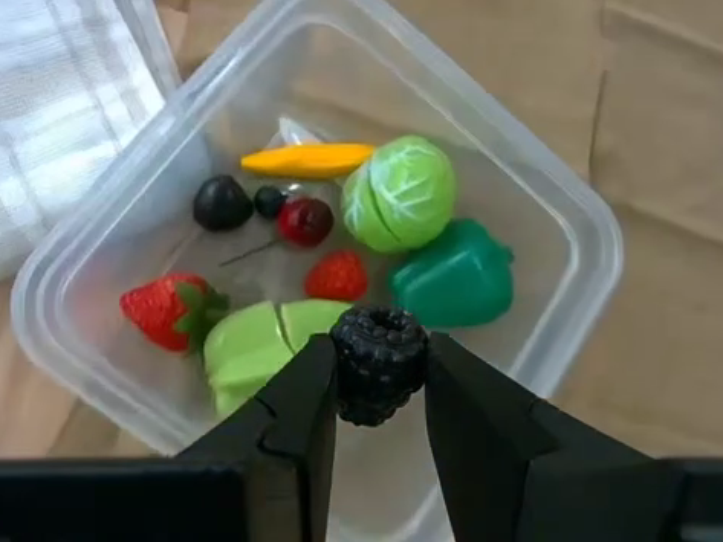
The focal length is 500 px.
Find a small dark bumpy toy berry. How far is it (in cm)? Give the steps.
Pixel: (378, 336)
Opposite edges: (379, 307), (379, 423)
Span in the image = 423 − 307 = 116 px
Actual span ≈ 2.5 cm
Distance from the camera = focal length × actual span ÷ span in the image = 500 × 2.5 ÷ 116 = 10.8 cm
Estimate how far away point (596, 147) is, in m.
0.277
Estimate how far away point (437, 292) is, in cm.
21.4
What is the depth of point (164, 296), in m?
0.191
